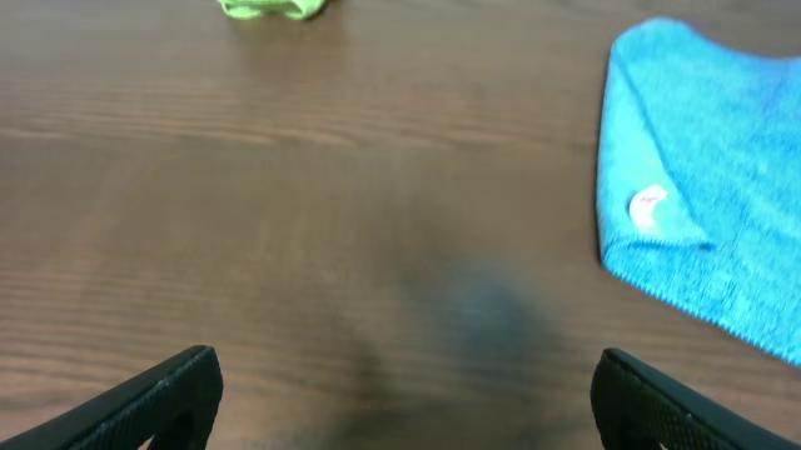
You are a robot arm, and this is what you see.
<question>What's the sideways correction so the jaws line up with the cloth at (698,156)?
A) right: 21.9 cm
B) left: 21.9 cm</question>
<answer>A</answer>
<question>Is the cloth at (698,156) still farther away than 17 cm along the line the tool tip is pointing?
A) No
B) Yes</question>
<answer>B</answer>
